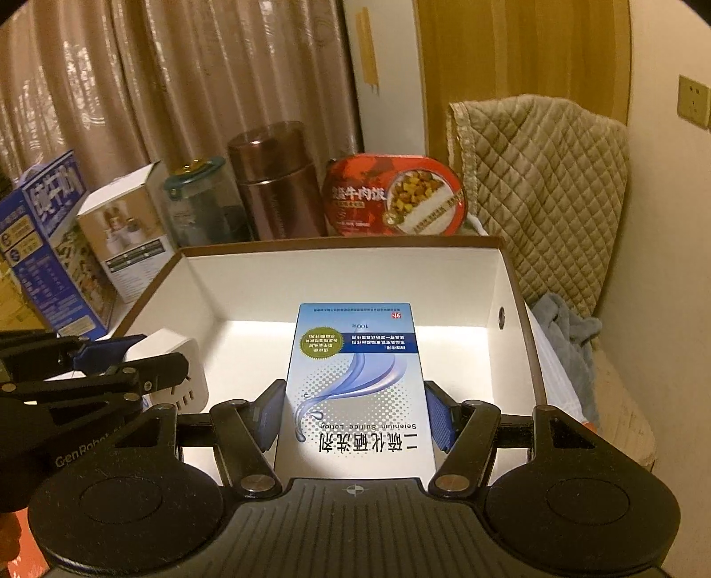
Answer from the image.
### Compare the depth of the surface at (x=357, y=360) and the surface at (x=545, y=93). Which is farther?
The surface at (x=545, y=93).

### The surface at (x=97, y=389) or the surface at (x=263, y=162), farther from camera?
The surface at (x=263, y=162).

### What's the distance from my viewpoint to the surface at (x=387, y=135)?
Roughly 30.9 inches.

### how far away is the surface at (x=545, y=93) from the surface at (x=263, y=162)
Roughly 20.0 inches.

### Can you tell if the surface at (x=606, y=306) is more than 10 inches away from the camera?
Yes.

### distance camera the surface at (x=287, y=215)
Roughly 17.0 inches.

